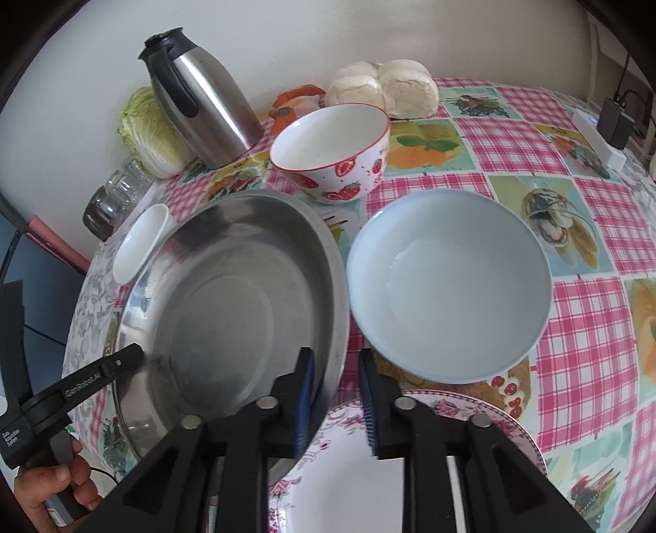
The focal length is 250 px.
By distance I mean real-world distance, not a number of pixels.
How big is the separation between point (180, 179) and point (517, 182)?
55.7cm

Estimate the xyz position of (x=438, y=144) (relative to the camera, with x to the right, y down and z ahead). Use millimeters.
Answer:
(119, -163, 231)

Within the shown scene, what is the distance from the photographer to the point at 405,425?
70 millimetres

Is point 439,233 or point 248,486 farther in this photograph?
point 439,233

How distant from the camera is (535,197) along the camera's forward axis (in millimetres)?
172

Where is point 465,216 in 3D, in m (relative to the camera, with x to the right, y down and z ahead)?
(0.084, -0.046, 0.139)

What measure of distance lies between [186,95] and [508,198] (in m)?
0.386

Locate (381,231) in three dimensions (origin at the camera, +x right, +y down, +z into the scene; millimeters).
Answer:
(29, -35, 148)

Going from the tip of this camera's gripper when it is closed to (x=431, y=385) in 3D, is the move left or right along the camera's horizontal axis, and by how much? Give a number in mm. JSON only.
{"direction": "right", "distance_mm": 62}

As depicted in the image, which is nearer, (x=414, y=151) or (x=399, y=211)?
(x=399, y=211)

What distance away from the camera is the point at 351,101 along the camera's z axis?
24.8cm

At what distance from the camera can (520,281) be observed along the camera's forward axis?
0.114m

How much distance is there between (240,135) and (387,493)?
0.473 meters

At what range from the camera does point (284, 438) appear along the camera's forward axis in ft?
0.218

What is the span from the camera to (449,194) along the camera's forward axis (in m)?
0.139

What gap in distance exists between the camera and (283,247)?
0.185 meters

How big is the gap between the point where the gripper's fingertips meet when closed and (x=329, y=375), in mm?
24

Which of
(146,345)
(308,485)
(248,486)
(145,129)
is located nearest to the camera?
(248,486)

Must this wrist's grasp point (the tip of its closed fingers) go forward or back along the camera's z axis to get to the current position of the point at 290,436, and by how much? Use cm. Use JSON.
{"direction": "back", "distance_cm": 6.2}

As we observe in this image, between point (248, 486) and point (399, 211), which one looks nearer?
point (248, 486)

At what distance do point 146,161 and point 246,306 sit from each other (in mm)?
434

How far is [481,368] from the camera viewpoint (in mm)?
99

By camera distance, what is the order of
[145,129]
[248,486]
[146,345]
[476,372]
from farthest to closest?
1. [145,129]
2. [146,345]
3. [476,372]
4. [248,486]

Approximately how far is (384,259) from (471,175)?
150mm

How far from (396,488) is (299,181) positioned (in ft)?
0.781

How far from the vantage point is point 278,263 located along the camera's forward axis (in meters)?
0.184

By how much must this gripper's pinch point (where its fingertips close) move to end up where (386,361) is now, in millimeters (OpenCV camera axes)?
(35, 12, 32)
